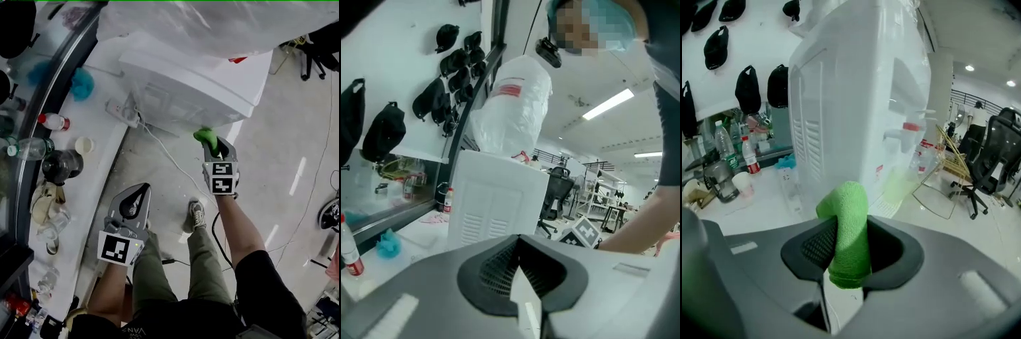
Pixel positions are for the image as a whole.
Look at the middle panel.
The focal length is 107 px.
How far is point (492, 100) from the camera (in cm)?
31.3
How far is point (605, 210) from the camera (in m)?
3.47
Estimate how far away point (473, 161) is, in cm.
27.6
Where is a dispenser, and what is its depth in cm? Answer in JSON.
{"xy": [497, 203], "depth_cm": 29.9}
